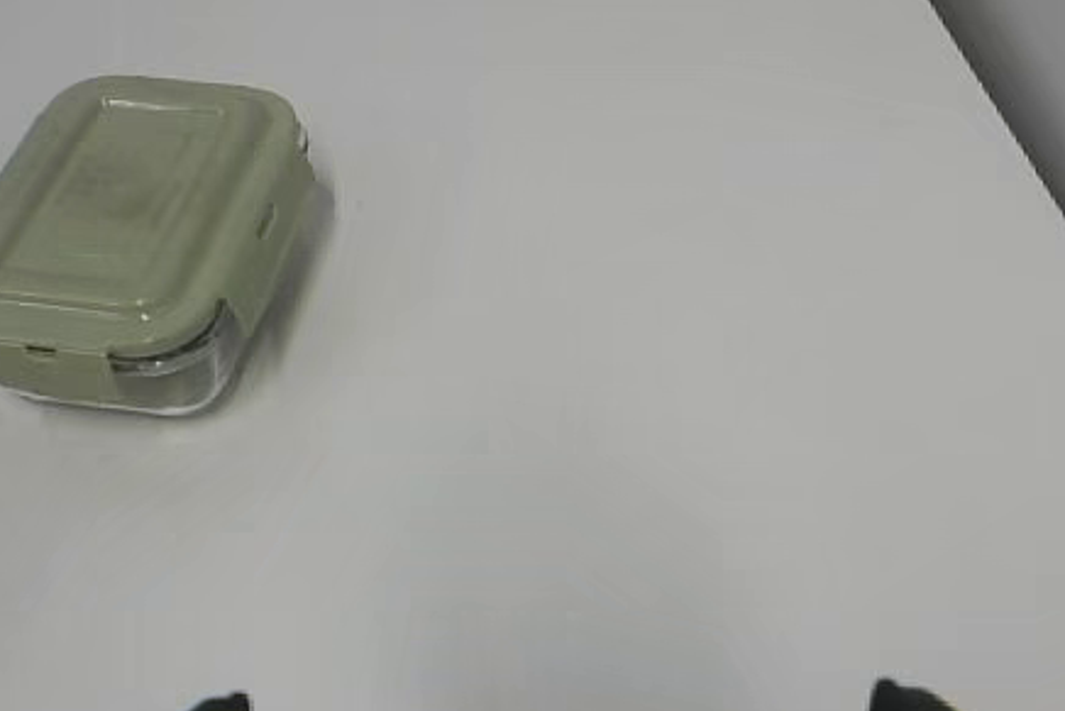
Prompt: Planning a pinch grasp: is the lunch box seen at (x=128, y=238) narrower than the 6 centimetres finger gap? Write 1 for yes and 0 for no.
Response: 0

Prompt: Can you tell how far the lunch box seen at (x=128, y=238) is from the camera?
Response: about 0.408 metres

